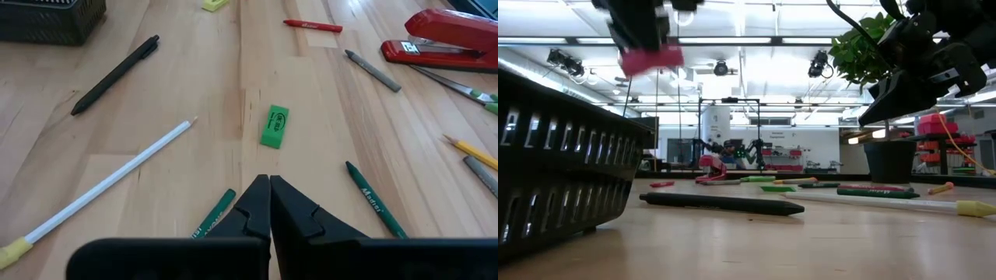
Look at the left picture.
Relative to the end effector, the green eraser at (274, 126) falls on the right.
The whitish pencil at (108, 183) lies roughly 15.4 centimetres from the fingertips.
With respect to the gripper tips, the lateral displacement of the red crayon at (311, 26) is 8.4 centimetres to the right.
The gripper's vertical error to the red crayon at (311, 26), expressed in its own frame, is 8.4 centimetres up.
